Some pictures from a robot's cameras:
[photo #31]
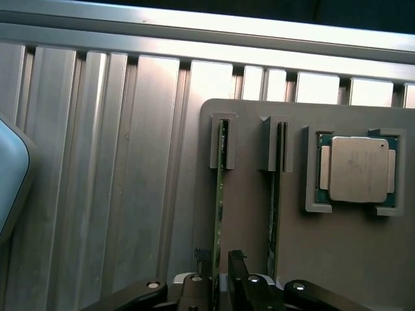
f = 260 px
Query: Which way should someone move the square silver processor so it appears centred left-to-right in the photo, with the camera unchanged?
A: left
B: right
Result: A
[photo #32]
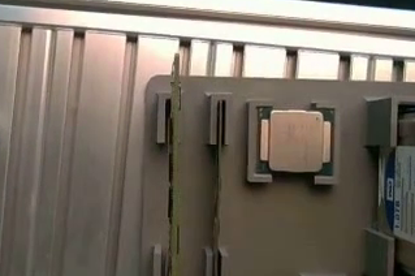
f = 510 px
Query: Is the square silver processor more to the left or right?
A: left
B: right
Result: B
